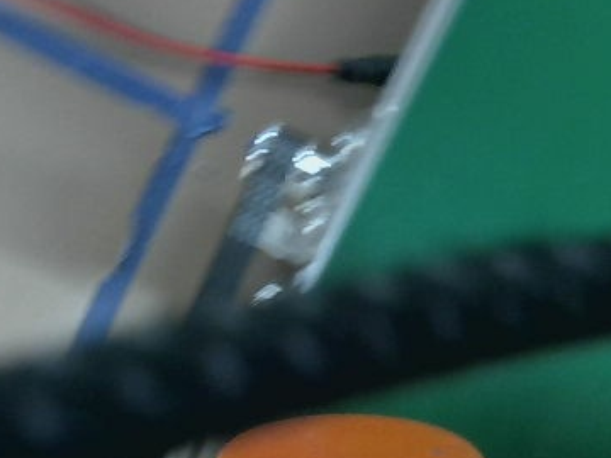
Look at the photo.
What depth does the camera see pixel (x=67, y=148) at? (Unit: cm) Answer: 26.9 cm.
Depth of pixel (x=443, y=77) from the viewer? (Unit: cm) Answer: 21.4 cm.
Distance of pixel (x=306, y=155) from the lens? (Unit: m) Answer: 0.241 m.
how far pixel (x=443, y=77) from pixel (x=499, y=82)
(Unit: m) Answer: 0.016 m.
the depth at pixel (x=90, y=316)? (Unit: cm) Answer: 27.3 cm.
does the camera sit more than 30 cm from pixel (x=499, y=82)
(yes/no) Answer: No.
